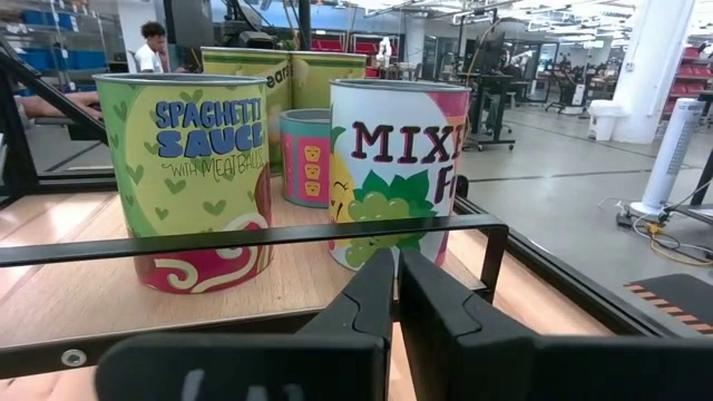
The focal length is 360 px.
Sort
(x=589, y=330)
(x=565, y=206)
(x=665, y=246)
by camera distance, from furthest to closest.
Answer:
(x=565, y=206) → (x=665, y=246) → (x=589, y=330)

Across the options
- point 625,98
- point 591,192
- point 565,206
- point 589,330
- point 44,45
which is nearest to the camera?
point 589,330

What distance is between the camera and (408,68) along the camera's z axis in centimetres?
521.3

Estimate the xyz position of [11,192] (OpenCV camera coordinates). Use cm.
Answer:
(-59.1, -2.0, 60.3)

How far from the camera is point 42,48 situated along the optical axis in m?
4.310

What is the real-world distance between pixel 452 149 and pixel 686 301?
102.31 inches

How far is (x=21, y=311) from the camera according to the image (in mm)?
131

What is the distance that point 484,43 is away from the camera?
16.686 ft

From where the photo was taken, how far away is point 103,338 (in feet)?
0.413

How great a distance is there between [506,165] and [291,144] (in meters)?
4.727

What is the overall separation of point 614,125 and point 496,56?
6.678 feet

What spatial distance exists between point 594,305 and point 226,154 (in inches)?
15.65

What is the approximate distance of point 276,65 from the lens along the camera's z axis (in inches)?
11.07

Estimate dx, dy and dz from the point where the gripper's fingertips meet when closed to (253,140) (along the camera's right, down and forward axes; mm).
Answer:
(-64, -49, 66)

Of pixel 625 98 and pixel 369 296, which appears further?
pixel 625 98

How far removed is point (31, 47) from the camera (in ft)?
13.985

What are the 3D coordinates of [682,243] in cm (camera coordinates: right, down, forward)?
(242.4, 29.9, 272.7)

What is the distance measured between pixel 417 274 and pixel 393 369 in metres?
0.242

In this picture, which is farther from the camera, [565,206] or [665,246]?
[565,206]

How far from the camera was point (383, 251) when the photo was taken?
10.1cm

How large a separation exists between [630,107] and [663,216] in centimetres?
268.8

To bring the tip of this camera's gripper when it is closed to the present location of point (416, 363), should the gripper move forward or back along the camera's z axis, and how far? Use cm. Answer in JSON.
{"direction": "back", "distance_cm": 2.1}

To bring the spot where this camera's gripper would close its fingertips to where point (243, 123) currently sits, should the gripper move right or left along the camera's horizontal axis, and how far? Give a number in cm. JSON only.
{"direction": "left", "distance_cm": 6.6}

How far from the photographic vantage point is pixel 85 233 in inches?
19.47

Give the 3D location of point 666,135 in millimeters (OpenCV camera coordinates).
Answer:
(2607, -592, 3084)

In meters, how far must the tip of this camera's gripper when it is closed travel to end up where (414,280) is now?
0.023

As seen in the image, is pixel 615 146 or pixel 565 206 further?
pixel 615 146
